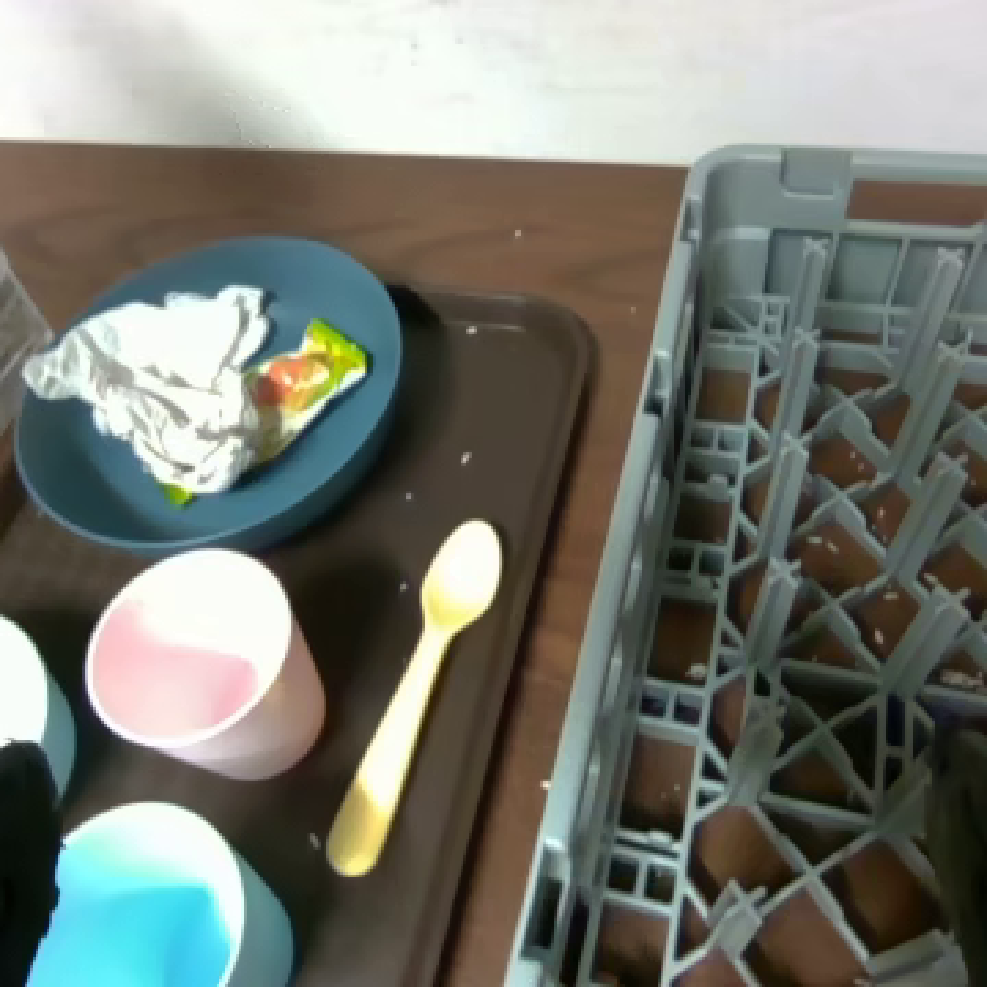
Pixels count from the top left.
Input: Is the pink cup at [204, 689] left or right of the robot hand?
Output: Left
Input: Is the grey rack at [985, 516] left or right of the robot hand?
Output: Right
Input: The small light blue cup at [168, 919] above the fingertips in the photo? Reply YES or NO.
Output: NO
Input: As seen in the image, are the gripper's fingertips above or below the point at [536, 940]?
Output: Above
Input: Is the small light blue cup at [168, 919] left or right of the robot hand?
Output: Left
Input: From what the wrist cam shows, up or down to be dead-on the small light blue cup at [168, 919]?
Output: Down
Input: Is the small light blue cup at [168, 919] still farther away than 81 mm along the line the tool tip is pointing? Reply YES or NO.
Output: YES
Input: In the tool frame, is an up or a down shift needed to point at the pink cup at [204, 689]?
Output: Down
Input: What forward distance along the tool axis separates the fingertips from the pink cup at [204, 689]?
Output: 224 mm
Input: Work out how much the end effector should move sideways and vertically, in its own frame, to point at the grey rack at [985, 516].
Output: 219 mm right; 98 mm down
